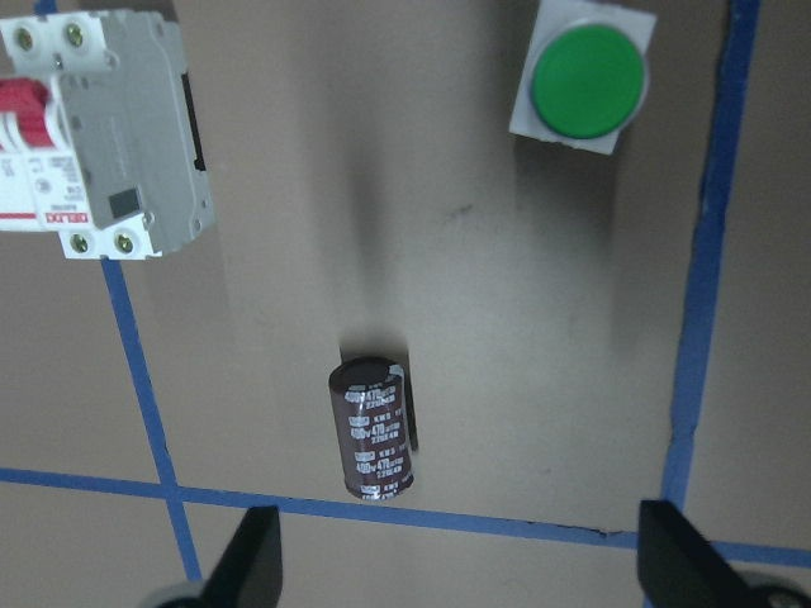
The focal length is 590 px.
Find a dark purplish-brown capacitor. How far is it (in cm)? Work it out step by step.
Position in the image: (368, 385)
Edges: (364, 357), (377, 500)
Apparent size = √((377 − 364)² + (500 − 357)²) = 144 px
Real size ≈ 5.7 cm
Distance = focal length × real size ÷ apparent size = 590 × 5.7 ÷ 144 = 23.4 cm
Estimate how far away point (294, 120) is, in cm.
21.2
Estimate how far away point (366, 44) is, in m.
0.197
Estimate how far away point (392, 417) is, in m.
0.225
